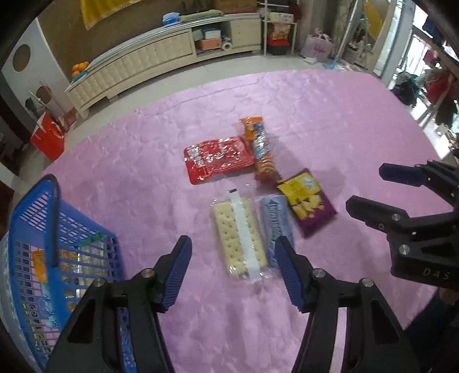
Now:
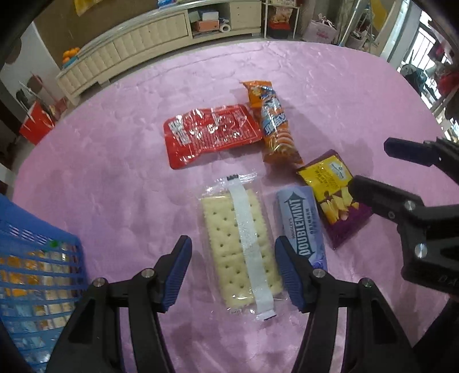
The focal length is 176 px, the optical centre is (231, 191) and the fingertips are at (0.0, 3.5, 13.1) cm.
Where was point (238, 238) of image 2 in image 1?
[236, 228]
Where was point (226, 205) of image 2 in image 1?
[229, 208]
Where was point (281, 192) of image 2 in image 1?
[263, 199]
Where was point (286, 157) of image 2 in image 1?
[269, 176]
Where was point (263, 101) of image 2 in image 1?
[254, 135]
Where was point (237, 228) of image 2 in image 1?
[235, 222]
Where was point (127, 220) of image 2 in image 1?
[159, 220]
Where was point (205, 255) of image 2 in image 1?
[214, 240]
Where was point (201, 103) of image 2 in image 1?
[210, 135]
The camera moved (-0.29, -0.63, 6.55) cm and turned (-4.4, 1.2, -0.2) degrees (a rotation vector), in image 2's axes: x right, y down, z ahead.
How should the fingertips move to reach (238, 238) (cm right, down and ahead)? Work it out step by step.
Same point in image 1: (236, 228)
Lens distortion: small
Corrected for the turn = (236, 228) rotated by (4.4, -1.2, 0.2) degrees = (232, 214)
Shift in y = 214 - 238 = -24 px
Pixels from centre = 214 - 191 = 23 px
Depth = (focal length * move down - pixels from centre * move ahead) / shift = (176 * (-0.63) - 23 * 6.55) / (-24) = (-110.88 - 150.65) / (-24) = -261.53 / (-24) = 10.9 cm
Right of the camera = (x - centre x) * depth / focal length = (238 - 231) * 10.9 / 176 = 0.4 cm
Down from the camera = (y - centre y) * depth / focal length = (238 - 191) * 10.9 / 176 = 2.9 cm
From the fingertips = (right, down, depth) - fingertips = (0.4, 2.9, 10.9) - (0.0, 3.5, 13.1) = (0.4, -0.6, -2.2) cm
If I closed now, would that point be between the fingertips? maybe
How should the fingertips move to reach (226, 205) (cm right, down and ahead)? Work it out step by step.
Same point in image 1: (229, 208)
Lens distortion: too large to triangulate
Depth by eye: about 11.8 cm
Right of the camera = (x - centre x) * depth / focal length = (226 - 231) * 11.8 / 176 = -0.3 cm
Down from the camera = (y - centre y) * depth / focal length = (205 - 191) * 11.8 / 176 = 0.9 cm
From the fingertips = (right, down, depth) - fingertips = (-0.3, 0.9, 11.8) - (0.0, 3.5, 13.1) = (-0.3, -2.6, -1.3) cm
If I closed now, would that point be between the fingertips? no
